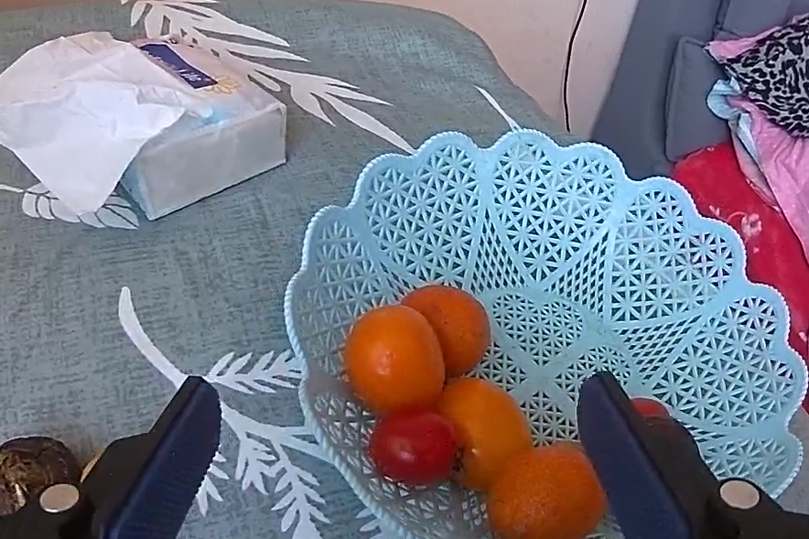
[request] When painting this scene from back to front, would the tissue pack be painted after the red fruit at column 412, row 447?
[reply] no
[request] If the red fruit at column 412, row 447 and the tissue pack swapped places, on which side of the red fruit at column 412, row 447 would the tissue pack then be in the image, left or right?
[reply] right
[request] In a horizontally flipped copy of this image, which side of the red fruit at column 412, row 447 would the tissue pack be on, left or right?
[reply] right
